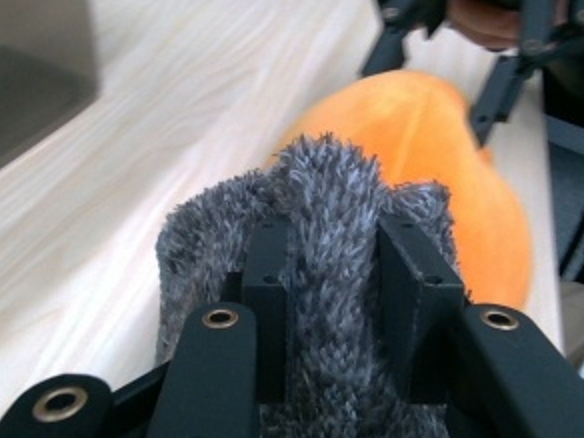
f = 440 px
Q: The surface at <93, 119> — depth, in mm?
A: 296
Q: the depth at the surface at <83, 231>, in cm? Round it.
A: 23
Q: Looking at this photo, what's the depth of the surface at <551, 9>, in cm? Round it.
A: 17
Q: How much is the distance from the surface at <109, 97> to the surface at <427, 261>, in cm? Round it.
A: 30
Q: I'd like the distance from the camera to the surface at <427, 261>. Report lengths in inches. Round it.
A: 3
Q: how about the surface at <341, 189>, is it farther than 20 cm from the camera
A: no
